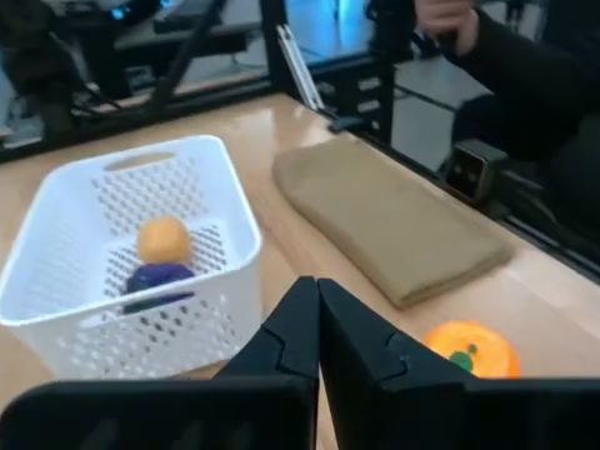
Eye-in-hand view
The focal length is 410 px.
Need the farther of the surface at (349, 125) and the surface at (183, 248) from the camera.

The surface at (349, 125).

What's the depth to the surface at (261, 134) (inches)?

~22.9 inches.

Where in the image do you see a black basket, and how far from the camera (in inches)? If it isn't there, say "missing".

missing

